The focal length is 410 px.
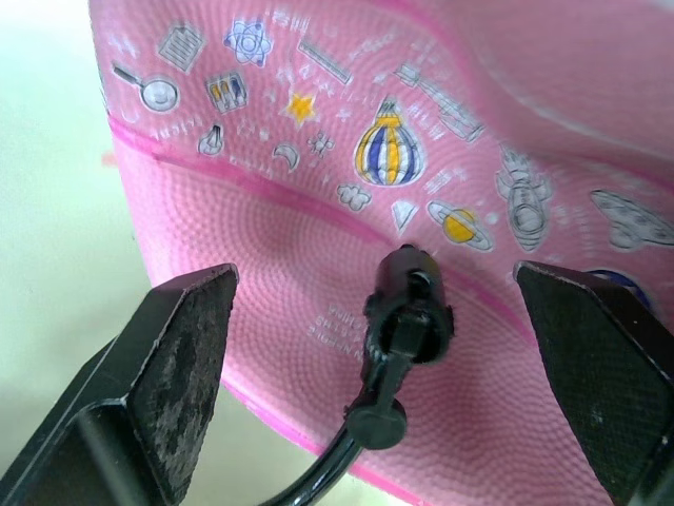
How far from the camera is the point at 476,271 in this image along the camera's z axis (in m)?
0.121

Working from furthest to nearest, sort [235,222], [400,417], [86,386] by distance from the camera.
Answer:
[235,222] → [400,417] → [86,386]

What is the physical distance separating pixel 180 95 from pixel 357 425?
8.9cm

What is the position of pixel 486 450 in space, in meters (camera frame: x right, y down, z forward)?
(0.037, 0.050, 0.101)

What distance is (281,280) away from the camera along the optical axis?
0.121 m

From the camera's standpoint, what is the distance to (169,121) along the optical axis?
10.3cm

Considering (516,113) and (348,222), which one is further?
(348,222)

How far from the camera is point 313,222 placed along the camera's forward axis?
127 millimetres

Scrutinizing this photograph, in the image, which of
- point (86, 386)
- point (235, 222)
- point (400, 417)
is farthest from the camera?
point (235, 222)

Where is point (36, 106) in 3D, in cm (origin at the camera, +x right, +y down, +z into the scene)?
(-14.8, -7.0, 20.0)

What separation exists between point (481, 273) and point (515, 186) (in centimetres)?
2.7

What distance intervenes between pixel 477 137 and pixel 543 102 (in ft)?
0.081

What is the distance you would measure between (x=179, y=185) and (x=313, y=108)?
0.141 ft

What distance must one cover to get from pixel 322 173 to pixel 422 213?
3.2 cm

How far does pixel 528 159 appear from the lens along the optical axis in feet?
0.348

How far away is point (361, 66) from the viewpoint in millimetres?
111

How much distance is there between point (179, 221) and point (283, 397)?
0.055 m

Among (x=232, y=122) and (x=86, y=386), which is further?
(x=232, y=122)

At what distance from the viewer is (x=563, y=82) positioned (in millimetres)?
80

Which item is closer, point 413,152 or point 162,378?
point 162,378

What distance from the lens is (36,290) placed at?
0.189 m

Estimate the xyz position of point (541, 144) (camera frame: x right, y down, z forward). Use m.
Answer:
(0.049, -0.025, 0.099)

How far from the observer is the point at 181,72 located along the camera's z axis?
4.00 inches
